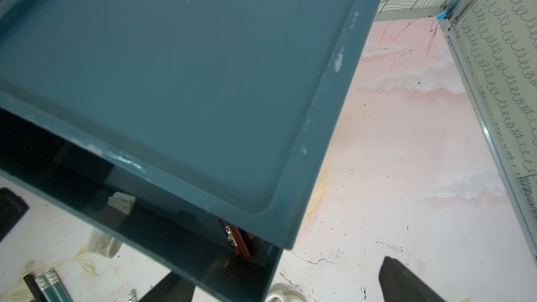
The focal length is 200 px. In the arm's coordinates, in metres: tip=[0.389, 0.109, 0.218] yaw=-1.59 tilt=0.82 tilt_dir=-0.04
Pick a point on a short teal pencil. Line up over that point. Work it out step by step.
Short teal pencil: at (53, 278)
Where the gripper would land: (284, 249)
Offset right in the image ≈ -0.307 m
Offset up in the image ≈ -0.035 m
Image right, in the arm's axes = (cos(yaw), sin(yaw)) = (cos(-1.59), sin(-1.59)) = (-0.019, -1.000)
Image up, in the arm's axes = (-sin(yaw), cos(yaw)) = (1.000, -0.019)
Move = offset right * image right + offset up * image up = -0.307 * (-0.019, -1.000) + (-0.035) * (1.000, -0.019) = (-0.029, 0.308) m
New position = tip + move = (0.389, 0.109) + (-0.029, 0.308) = (0.360, 0.417) m
Length of the move = sqrt((-0.029)^2 + 0.308^2) = 0.309 m
Lined up already (within 0.02 m)? 0.309 >= 0.02, so no
